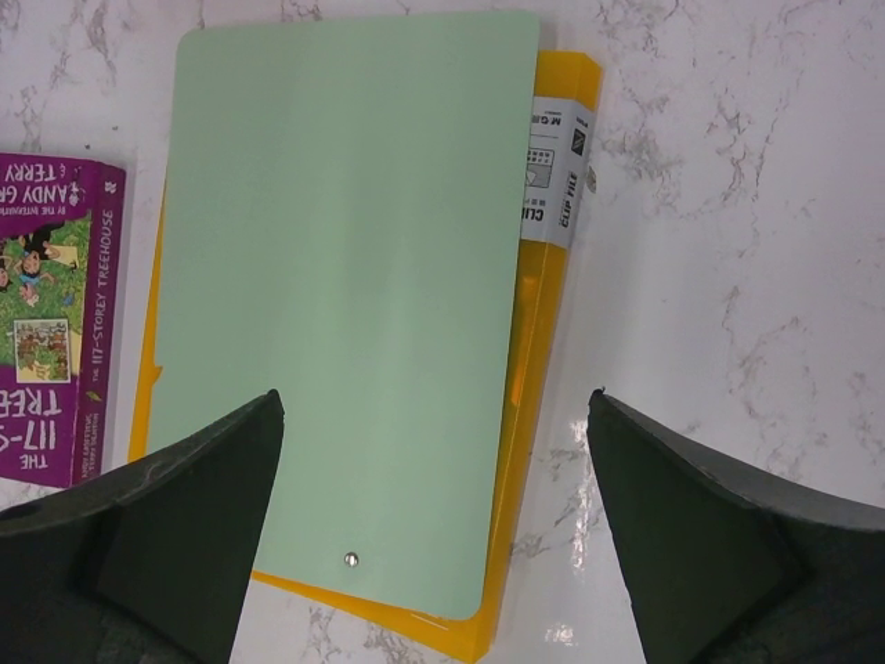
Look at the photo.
> To move the purple book to the centre of the picture, should it be slid left or right?
right
> Hooking the purple book and towing it rightward across the picture would take it which way, toward the centre or away from the centre?
toward the centre
